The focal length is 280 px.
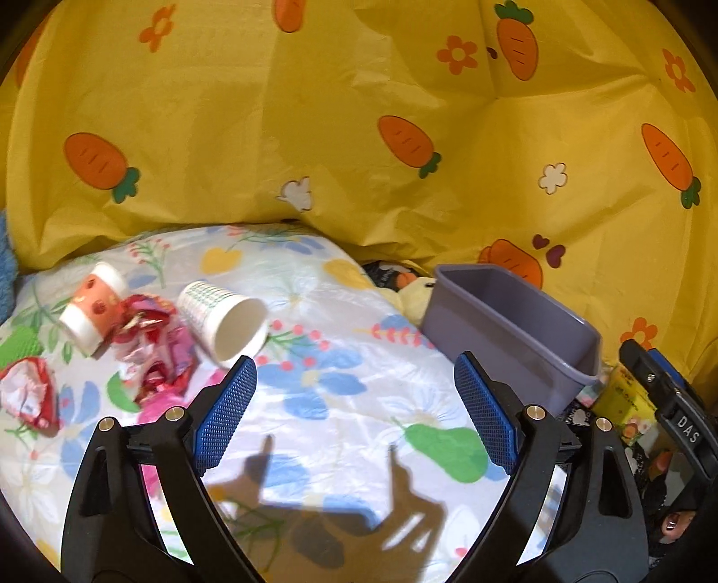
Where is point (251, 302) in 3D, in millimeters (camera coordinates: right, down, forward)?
(-90, 15, 225)

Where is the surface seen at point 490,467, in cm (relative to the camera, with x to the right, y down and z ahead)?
(12.1, 16.2, 18.2)

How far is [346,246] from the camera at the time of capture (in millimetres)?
552

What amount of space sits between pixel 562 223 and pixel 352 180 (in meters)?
0.41

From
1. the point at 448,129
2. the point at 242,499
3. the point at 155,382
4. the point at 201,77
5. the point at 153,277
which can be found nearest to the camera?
the point at 242,499

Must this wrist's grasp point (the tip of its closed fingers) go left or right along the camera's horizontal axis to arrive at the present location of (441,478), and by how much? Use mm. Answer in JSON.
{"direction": "right", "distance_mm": 70}

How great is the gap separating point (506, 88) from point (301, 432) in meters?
0.68

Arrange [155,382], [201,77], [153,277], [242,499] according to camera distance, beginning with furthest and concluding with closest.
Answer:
[153,277] → [201,77] → [155,382] → [242,499]

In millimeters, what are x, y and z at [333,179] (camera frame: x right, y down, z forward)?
(-37, -181, 440)

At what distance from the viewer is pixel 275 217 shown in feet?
1.37

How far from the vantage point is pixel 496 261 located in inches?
20.23

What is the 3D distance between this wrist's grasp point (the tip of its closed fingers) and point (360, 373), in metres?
0.14

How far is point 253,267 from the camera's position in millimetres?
344

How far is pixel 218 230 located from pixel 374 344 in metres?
0.30

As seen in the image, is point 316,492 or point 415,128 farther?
point 415,128

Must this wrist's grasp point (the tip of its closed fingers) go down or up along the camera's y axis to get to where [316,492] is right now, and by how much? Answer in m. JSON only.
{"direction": "down", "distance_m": 0.112}

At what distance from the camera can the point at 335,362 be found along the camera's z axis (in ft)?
0.86

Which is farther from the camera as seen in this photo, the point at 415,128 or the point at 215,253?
the point at 415,128

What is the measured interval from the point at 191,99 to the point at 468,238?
588 mm

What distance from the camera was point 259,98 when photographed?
0.852 ft

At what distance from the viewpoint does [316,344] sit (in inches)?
10.75

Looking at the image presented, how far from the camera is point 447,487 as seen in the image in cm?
16.6

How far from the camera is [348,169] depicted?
45.7 centimetres

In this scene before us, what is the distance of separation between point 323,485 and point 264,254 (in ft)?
0.99

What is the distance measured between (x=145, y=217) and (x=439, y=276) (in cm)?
44.9

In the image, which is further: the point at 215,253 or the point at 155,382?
the point at 215,253

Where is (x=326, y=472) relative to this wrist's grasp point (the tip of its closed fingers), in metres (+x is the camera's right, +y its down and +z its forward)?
(-0.021, 0.103, 0.037)
